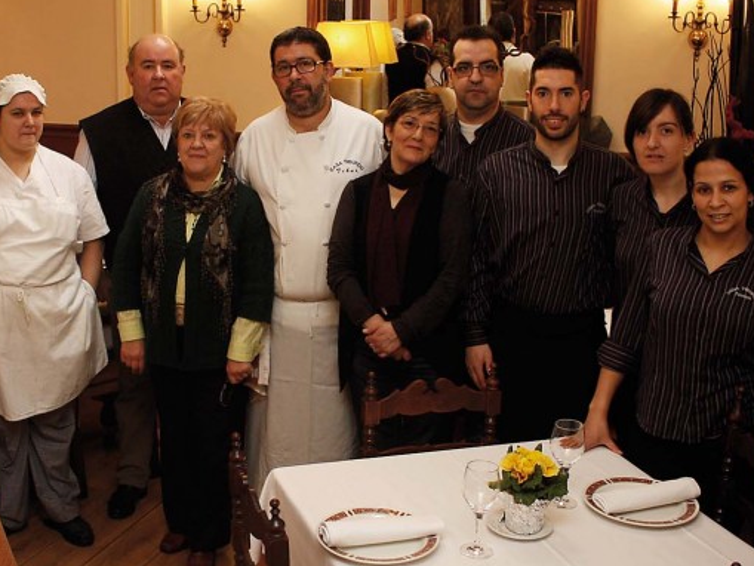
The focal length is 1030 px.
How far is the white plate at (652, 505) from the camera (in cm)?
207.0
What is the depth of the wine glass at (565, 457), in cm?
210.2
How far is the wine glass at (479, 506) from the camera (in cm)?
195.1
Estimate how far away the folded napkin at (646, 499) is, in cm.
209.4
